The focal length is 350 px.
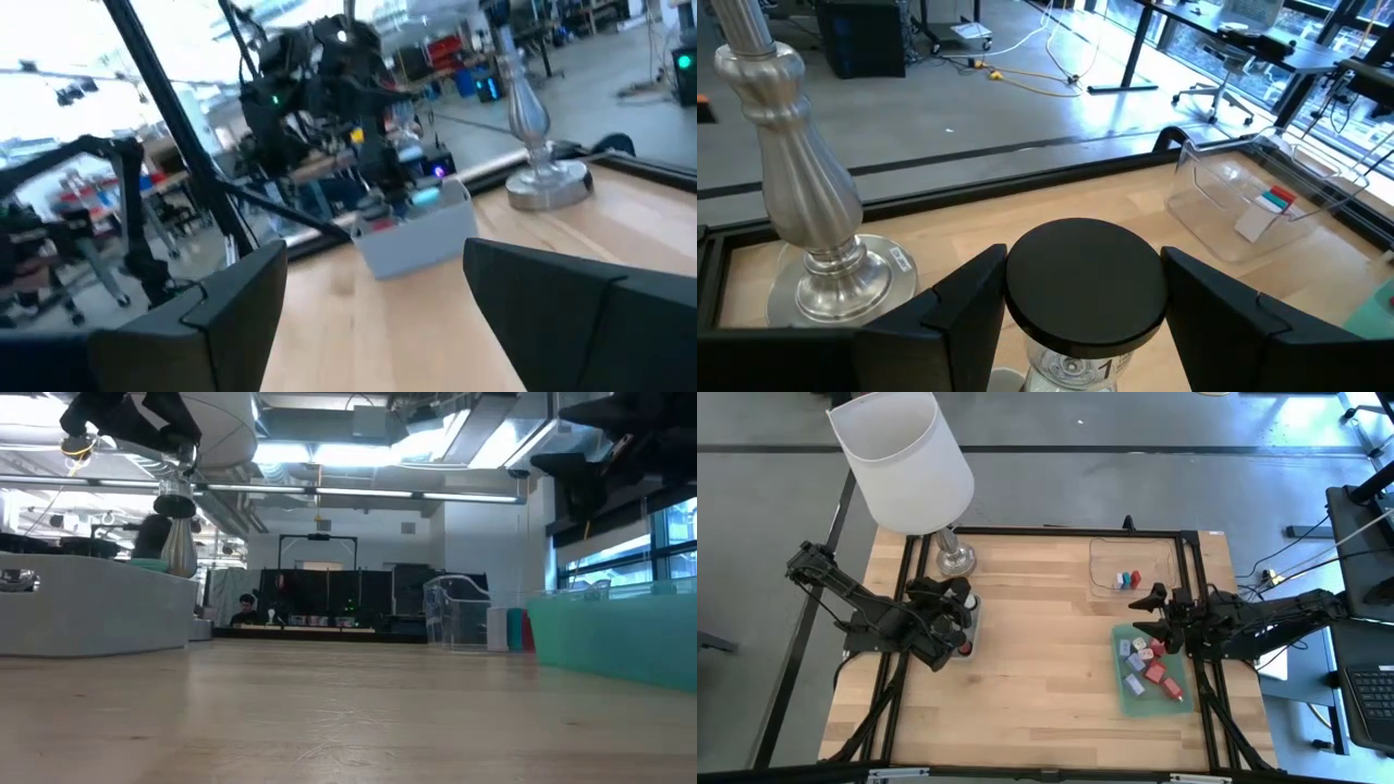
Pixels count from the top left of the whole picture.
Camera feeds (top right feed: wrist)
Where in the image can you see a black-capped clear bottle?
(1084, 289)

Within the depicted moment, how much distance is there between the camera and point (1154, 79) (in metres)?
3.463

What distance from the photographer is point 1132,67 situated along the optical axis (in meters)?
3.113

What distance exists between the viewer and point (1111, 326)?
0.277 ft

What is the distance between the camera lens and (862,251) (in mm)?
305

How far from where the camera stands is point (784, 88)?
20.2 centimetres

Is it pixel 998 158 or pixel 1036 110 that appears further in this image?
pixel 1036 110

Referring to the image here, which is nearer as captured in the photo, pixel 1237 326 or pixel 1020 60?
pixel 1237 326

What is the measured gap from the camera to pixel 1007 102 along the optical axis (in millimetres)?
2625

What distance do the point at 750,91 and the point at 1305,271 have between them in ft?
2.085

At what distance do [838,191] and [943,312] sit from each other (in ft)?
0.777

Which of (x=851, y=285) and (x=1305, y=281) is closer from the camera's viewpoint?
(x=851, y=285)

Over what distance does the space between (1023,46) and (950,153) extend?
2.050m

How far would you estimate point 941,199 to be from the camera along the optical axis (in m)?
0.470

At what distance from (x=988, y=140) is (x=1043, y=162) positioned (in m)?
0.381

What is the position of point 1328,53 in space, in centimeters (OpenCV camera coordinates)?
(155.8, -81.0, 193.8)

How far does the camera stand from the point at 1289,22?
10.116 feet

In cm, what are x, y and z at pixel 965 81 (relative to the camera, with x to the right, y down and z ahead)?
(-66.0, -93.9, 278.4)
